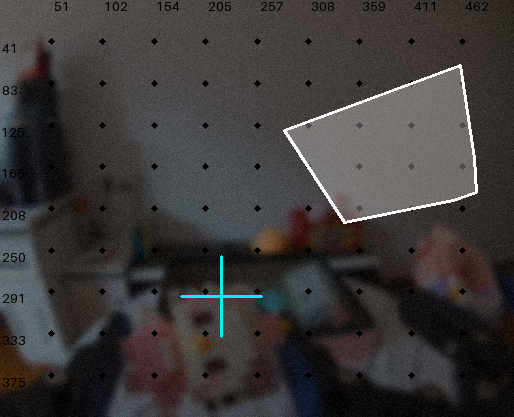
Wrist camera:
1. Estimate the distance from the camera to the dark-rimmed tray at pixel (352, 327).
33.9 centimeters
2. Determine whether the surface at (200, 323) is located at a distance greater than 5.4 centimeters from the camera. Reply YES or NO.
YES
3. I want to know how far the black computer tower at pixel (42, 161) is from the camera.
102.2 centimeters
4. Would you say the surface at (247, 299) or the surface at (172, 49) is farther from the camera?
the surface at (172, 49)
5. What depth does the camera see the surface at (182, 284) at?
51.8 centimeters
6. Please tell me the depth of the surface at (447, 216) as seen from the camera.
186.8 centimeters
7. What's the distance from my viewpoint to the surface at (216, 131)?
145.9 centimeters
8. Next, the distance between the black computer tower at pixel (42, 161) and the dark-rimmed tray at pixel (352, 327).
126.0 centimeters
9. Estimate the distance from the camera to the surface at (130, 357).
8.4 centimeters
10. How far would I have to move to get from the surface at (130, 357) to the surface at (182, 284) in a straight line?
45.2 centimeters
